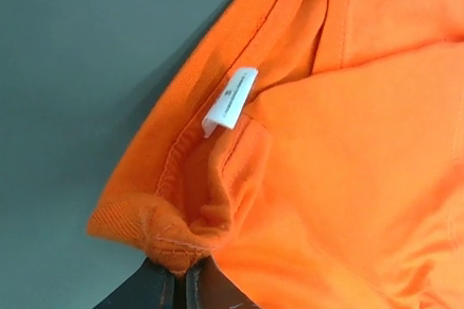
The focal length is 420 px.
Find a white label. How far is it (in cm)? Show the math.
Position in the image: (223, 114)
Edge pixels: (212, 133), (254, 69)
Size in the image = √((254 − 212)² + (133 − 69)²) = 77 px
Real size ≈ 3.0 cm
Depth = focal length × real size ÷ size in the image = 420 × 3.0 ÷ 77 = 16.4 cm
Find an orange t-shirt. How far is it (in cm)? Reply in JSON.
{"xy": [354, 201], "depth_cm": 23.0}
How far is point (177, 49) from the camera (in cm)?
17.0
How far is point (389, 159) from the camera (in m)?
0.24
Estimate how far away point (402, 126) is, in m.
0.24
